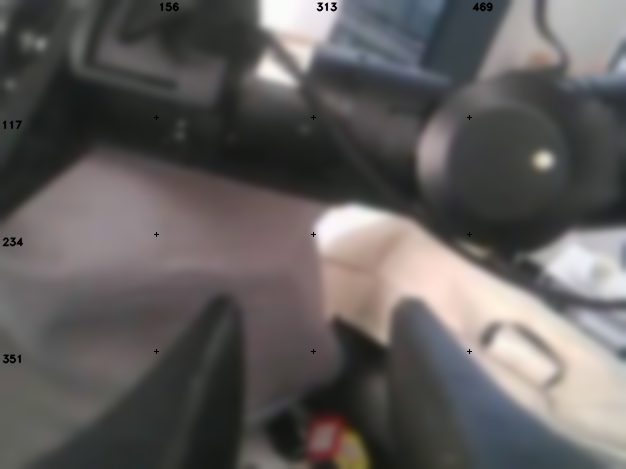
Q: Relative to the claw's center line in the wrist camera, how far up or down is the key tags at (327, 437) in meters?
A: 0.228 down
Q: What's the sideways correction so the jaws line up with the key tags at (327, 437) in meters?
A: 0.009 right
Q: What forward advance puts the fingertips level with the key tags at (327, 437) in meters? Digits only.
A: 0.227
